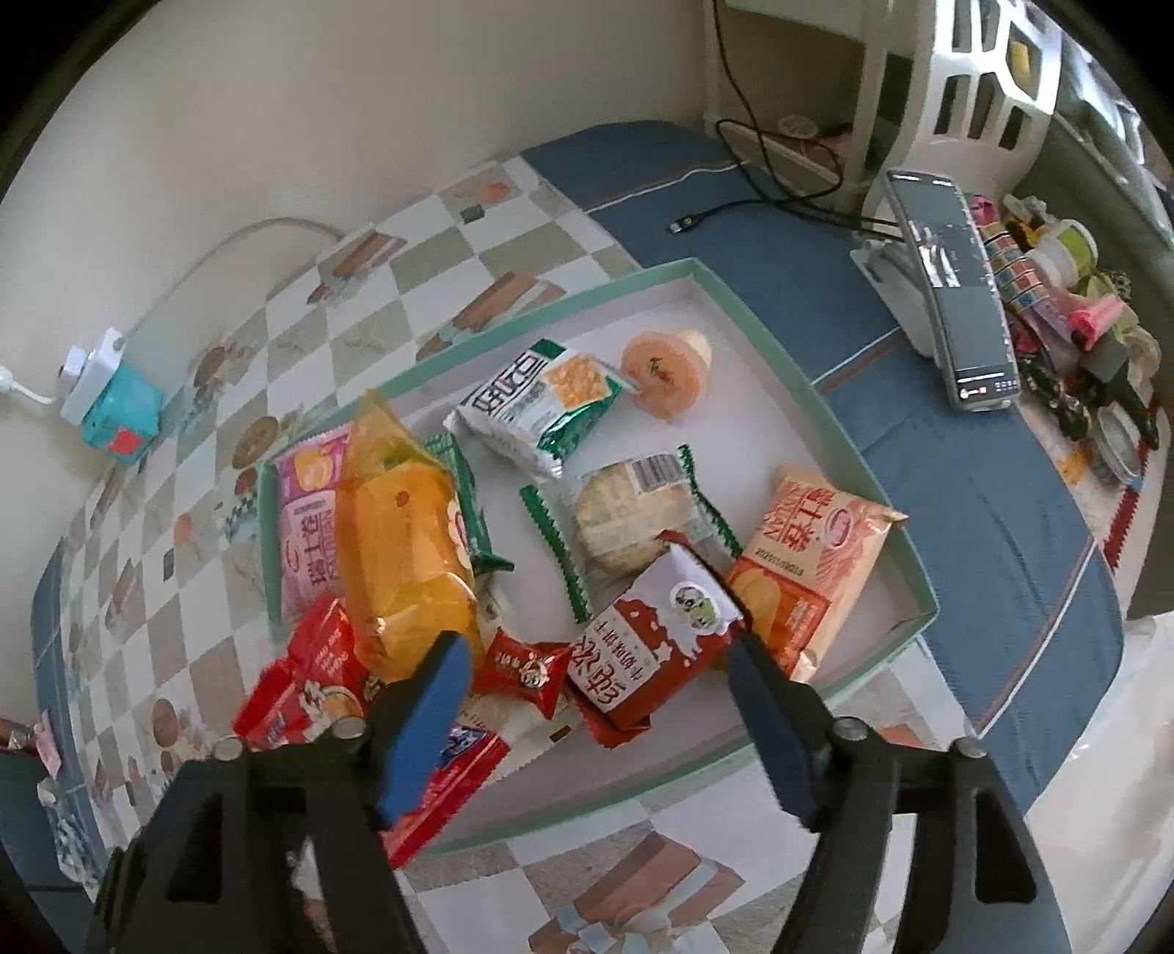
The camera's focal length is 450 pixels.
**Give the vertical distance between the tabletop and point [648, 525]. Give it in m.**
0.025

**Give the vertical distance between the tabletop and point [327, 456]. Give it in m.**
0.033

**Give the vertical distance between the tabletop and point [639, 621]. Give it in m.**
0.039

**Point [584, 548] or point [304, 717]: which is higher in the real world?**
point [304, 717]

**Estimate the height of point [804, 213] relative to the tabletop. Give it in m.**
0.000

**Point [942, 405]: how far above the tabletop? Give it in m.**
0.000

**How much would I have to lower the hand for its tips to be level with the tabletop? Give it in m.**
0.068

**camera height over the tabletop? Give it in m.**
0.202

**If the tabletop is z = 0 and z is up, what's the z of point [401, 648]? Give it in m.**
0.071

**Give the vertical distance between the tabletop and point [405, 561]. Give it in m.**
0.074

